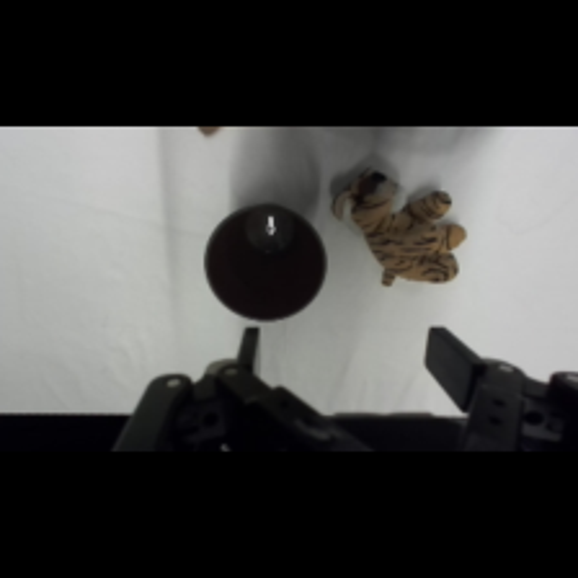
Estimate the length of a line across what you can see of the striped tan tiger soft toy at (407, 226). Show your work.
Real span ≈ 12.8 cm
Edges: (369, 172), (444, 280)
Apparent span = √((444 - 369)² + (280 - 172)²) = 131 px
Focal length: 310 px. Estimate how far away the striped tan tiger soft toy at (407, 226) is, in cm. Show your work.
Distance from the camera = focal length × real span / apparent span = 310 × 12.8 / 131 = 30.3 cm
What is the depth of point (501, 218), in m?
0.357
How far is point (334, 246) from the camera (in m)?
0.366
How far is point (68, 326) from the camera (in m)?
0.403
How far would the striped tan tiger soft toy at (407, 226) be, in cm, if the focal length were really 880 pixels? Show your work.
Distance from the camera = focal length × real span / apparent span = 880 × 12.8 / 131 = 86.0 cm
